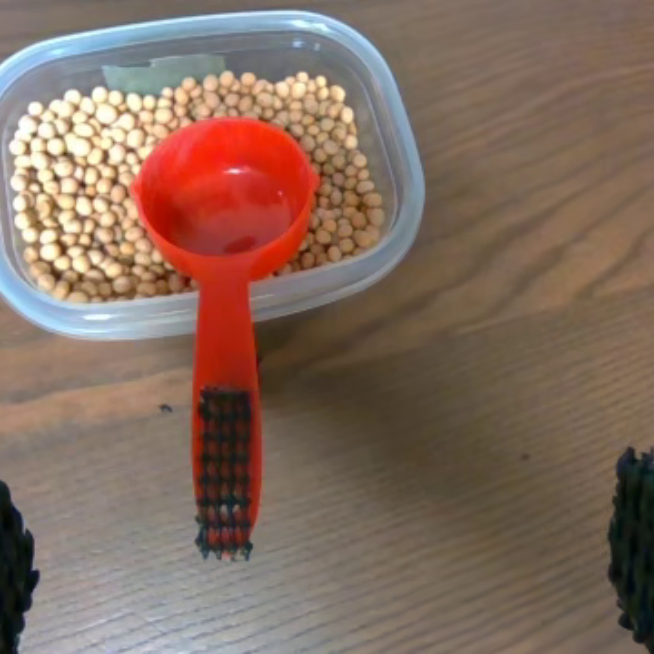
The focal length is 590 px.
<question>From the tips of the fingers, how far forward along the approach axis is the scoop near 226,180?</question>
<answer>Roughly 6.6 in.</answer>
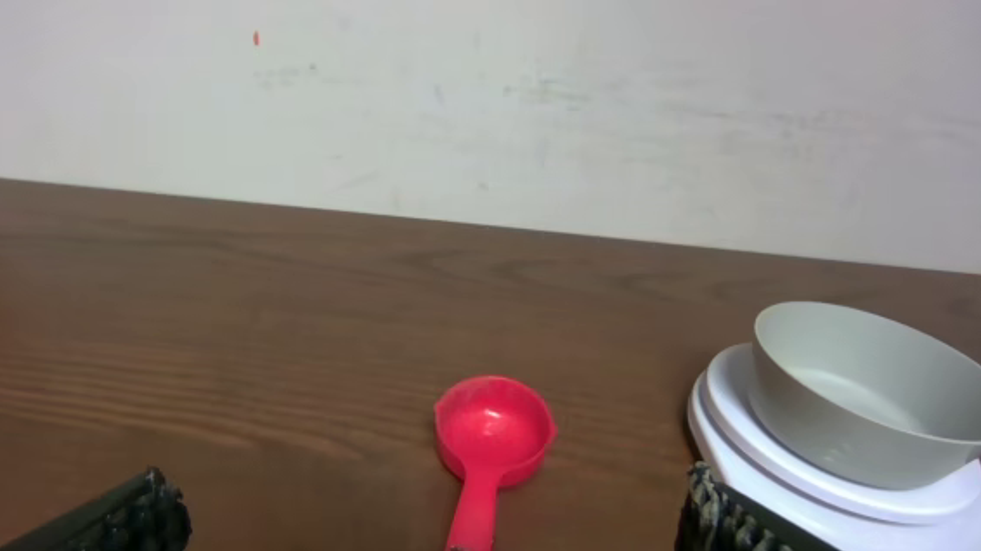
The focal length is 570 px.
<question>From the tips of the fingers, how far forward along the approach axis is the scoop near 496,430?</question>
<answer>Roughly 7.5 in.</answer>
